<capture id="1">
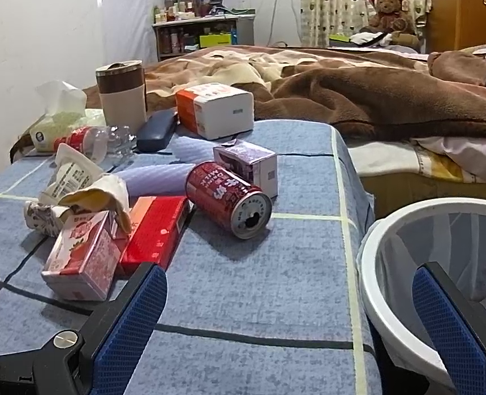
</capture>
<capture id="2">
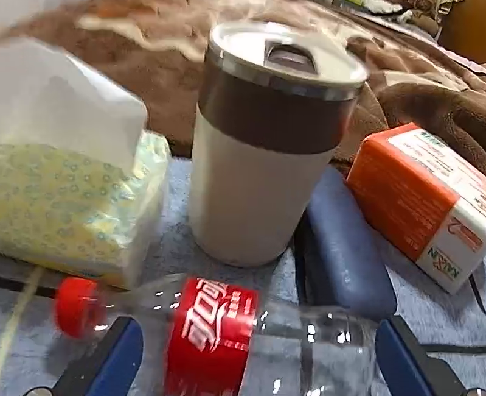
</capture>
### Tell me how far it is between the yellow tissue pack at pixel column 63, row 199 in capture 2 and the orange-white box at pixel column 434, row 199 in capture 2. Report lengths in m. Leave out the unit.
0.232

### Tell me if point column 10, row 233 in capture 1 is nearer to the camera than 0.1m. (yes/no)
No.

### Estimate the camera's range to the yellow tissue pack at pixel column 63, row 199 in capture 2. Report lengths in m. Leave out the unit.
0.175

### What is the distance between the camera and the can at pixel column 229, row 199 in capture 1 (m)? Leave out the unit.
0.309

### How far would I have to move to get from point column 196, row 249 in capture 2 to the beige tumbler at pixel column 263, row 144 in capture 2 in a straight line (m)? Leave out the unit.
0.097

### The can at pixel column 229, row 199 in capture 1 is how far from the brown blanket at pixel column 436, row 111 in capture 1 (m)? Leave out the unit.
0.584

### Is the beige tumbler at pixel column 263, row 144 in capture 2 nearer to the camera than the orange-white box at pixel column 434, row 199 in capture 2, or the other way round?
beige tumbler

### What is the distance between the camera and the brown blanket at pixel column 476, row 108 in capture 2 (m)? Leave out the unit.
0.547

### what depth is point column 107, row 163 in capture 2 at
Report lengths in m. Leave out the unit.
0.186

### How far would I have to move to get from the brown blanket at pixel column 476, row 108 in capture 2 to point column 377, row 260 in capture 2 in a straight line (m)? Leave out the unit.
0.491

